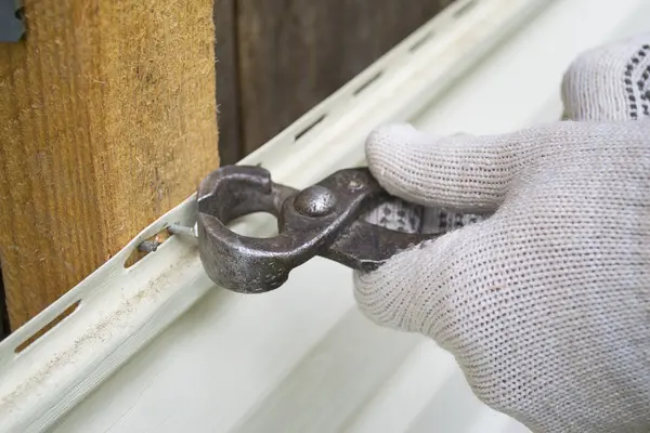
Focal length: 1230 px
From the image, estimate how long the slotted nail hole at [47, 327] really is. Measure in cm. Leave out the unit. 3
